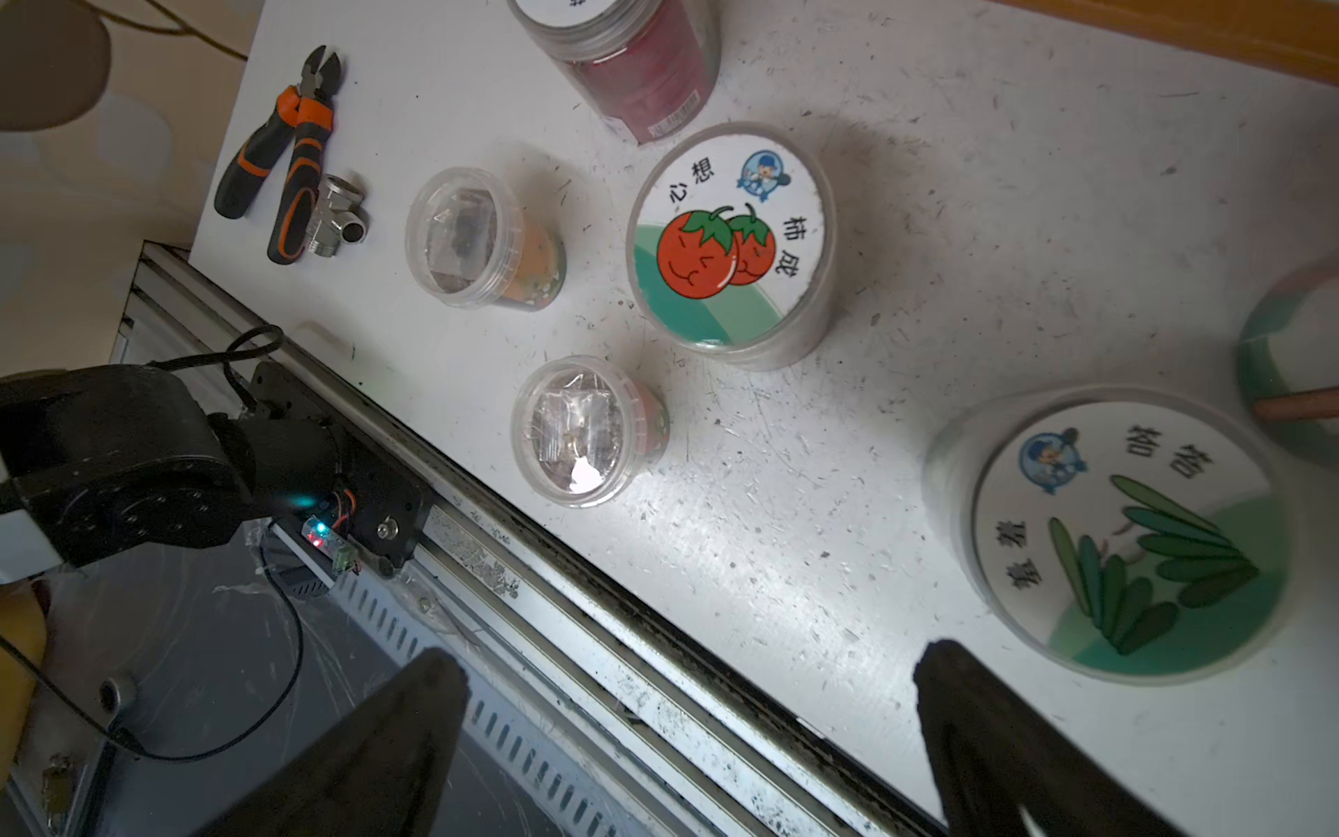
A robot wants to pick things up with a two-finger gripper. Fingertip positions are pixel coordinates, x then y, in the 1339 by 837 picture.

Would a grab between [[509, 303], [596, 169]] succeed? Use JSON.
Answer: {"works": false, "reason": "finger_hits_object"}

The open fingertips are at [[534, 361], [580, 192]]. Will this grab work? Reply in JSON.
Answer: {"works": false, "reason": "slips"}

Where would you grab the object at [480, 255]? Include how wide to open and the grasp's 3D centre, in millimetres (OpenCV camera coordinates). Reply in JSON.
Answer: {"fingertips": [[469, 327], [524, 176]], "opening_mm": 89, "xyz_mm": [-108, -86, 277]}

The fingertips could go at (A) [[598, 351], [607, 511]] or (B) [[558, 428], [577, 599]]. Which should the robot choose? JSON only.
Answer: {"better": "A", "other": "finger_hits_object"}

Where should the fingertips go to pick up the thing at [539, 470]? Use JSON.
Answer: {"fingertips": [[600, 342], [605, 518]]}

